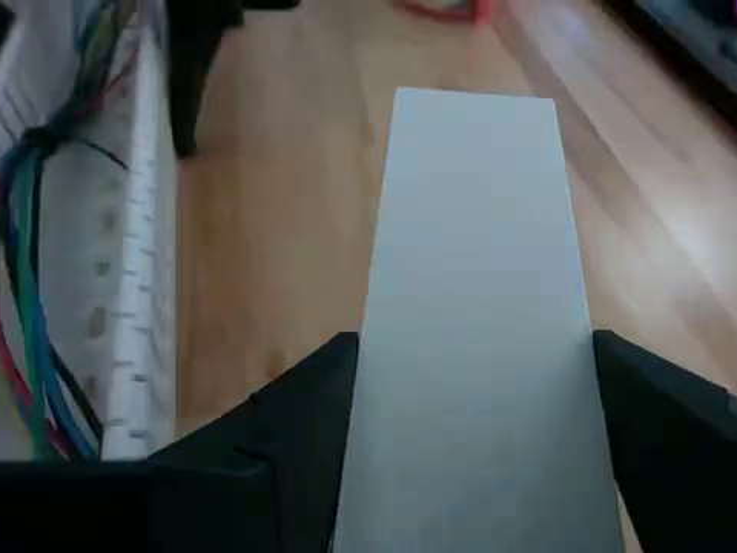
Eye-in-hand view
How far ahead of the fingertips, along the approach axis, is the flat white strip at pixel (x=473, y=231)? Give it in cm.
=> About 0.7 centimeters.
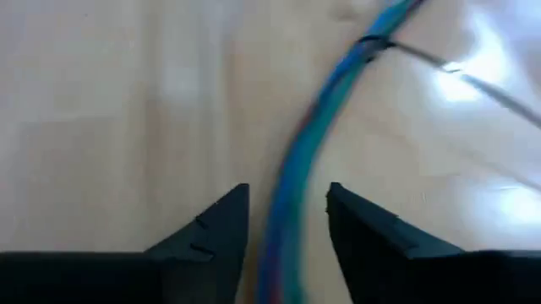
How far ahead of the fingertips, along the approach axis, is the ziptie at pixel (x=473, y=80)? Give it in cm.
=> About 6.9 centimeters.
